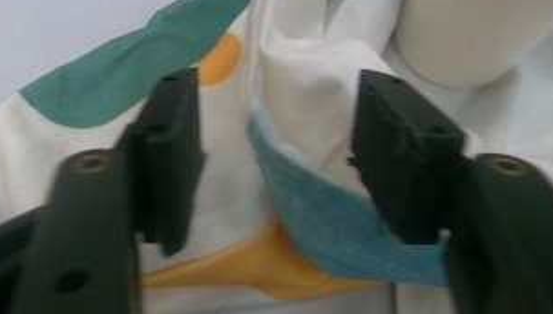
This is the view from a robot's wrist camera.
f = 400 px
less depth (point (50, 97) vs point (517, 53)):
point (50, 97)
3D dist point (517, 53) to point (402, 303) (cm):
12.1
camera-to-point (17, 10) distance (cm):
18.9
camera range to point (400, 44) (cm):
20.9
